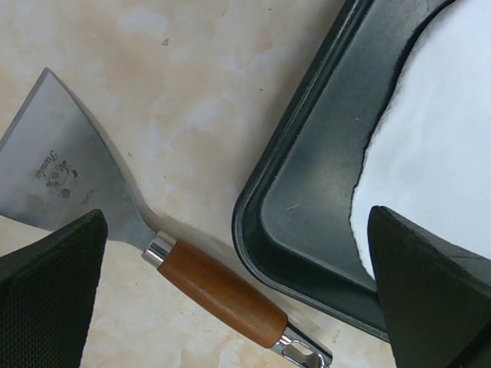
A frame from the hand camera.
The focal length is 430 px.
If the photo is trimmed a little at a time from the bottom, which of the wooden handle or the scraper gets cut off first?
the wooden handle
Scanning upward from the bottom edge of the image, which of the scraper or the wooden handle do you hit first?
the wooden handle
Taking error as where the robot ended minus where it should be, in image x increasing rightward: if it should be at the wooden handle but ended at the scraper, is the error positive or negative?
negative
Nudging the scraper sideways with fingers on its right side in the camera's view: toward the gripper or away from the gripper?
away from the gripper
